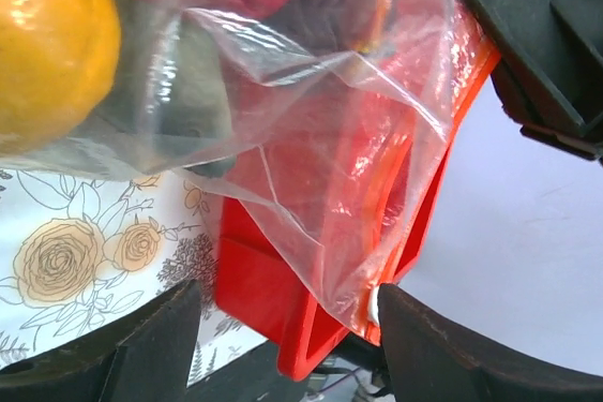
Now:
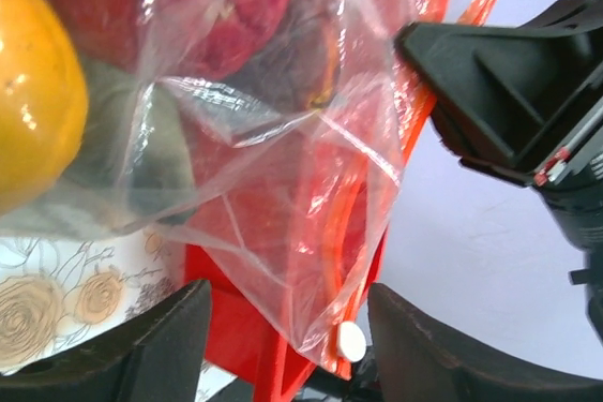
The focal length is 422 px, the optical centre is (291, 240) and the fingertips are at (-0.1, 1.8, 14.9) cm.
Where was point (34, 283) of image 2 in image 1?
[77, 226]
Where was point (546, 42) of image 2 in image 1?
out of view
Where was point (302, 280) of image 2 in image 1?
[336, 239]
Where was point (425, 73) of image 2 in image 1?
[491, 24]
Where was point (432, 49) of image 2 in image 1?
out of view
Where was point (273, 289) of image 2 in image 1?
[306, 248]
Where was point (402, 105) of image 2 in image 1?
[461, 60]
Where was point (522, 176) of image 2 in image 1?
[590, 147]
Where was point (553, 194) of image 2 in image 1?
out of view
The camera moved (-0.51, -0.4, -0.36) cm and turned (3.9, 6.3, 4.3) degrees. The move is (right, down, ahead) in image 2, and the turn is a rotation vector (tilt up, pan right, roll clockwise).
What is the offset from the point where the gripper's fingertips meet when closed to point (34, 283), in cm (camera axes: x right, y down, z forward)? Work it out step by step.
Match in image 1: (77, 226)
Lens distortion: small
Corrected for the turn = (77, 226) rotated by (-3.9, -6.3, -4.3) degrees = (15, 274)
Disparity in x = 15 - 34 = -19 px
Pixels from centre = 15 - 291 = -276 px
Depth = (focal length · move right - pixels from centre · move ahead) / disparity = (422 · (-0.51) - (-276) · (-0.36)) / (-19) = (-215.22 - 99.36) / (-19) = -314.58 / (-19) = 16.6 cm
Right of the camera ≈ -10.3 cm
Down from the camera ≈ 1.7 cm
From the fingertips = (right, down, depth) - fingertips = (-10.3, 1.7, 16.6) - (-0.1, 1.8, 14.9) = (-10.2, -0.1, 1.7) cm
Would the fingertips close on that exact spot? no
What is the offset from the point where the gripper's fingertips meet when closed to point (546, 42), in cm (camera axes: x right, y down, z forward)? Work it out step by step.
Match in image 1: out of view, so can't triangulate
Depth by eye ≈ 19.2 cm
Right of the camera ≈ 11.8 cm
Down from the camera ≈ -9.2 cm
From the fingertips = (right, down, depth) - fingertips = (11.8, -9.2, 19.2) - (-0.1, 1.8, 14.9) = (11.9, -11.0, 4.3) cm
Would the fingertips close on that exact spot? no
